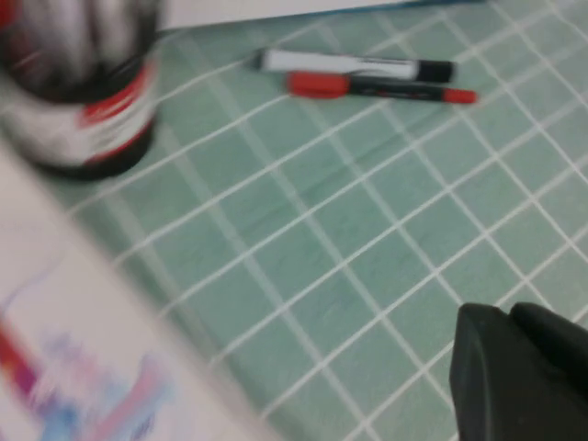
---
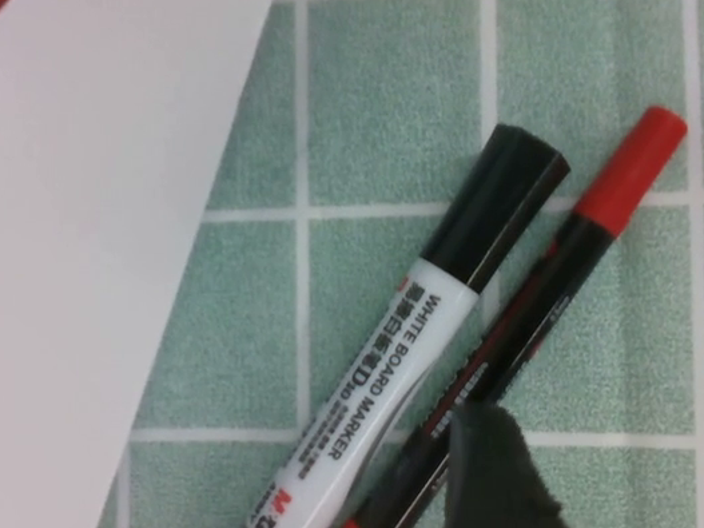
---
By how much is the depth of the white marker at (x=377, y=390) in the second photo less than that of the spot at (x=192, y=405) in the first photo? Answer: 13.1 cm
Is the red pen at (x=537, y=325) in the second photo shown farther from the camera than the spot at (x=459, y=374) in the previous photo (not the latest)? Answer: yes
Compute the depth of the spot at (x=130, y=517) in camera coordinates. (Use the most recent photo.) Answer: 17.8 cm
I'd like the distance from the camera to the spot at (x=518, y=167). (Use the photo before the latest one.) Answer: 39.1 cm
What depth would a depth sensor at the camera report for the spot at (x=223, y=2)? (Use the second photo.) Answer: 15.9 cm
